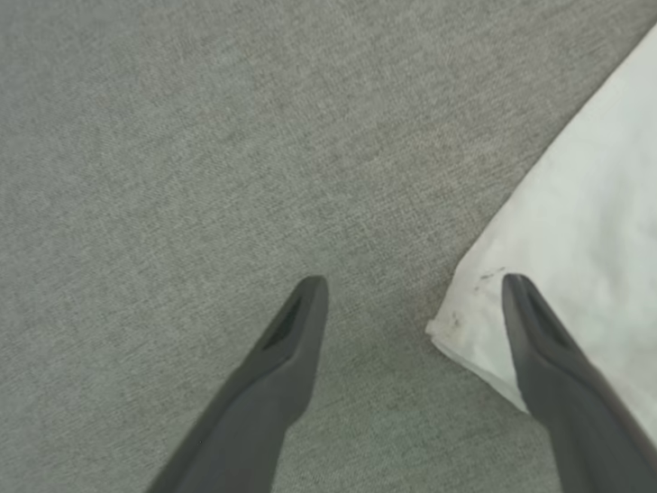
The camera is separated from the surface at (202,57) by 0.15 metres.
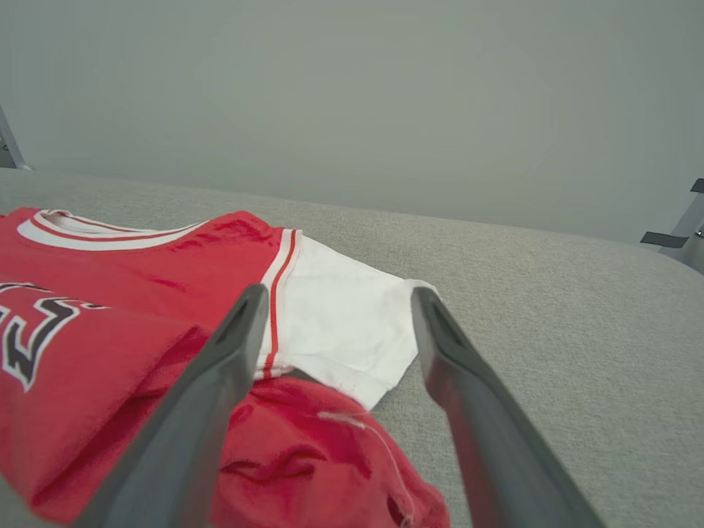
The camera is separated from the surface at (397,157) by 0.56 metres.
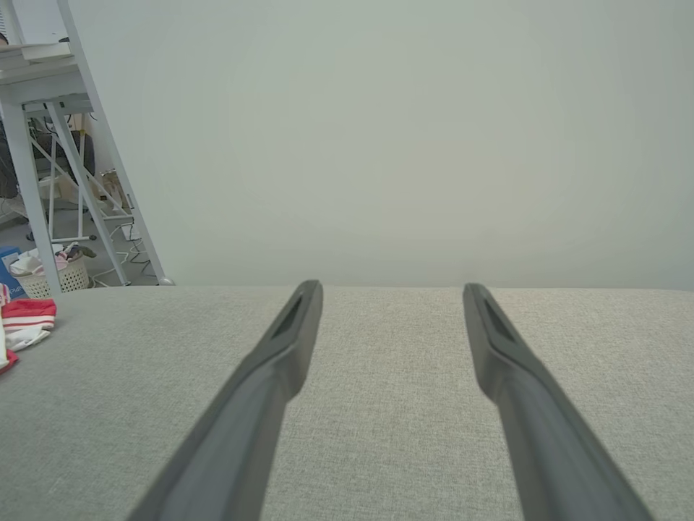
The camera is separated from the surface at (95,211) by 1.42 metres.
